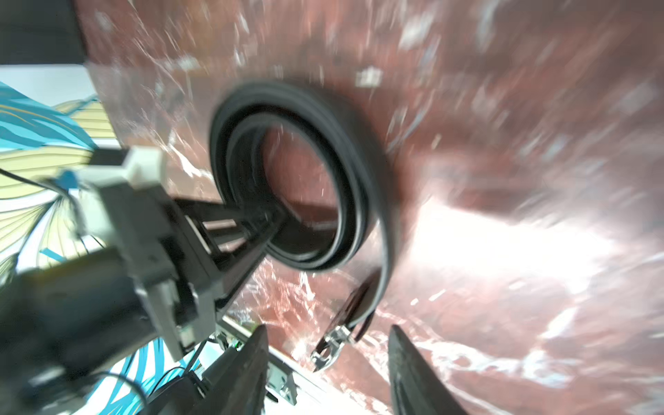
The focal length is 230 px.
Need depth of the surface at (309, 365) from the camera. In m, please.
The surface at (309, 365) sits about 0.289 m away.
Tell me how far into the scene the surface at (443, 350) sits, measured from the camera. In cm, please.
Roughly 16.4 cm from the viewpoint.
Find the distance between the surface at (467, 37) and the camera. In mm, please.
Close to 97 mm.
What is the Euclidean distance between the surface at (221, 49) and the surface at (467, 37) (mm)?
approx 170 mm
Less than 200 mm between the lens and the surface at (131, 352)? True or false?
True.
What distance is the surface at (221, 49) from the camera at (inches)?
The depth is 7.1 in.
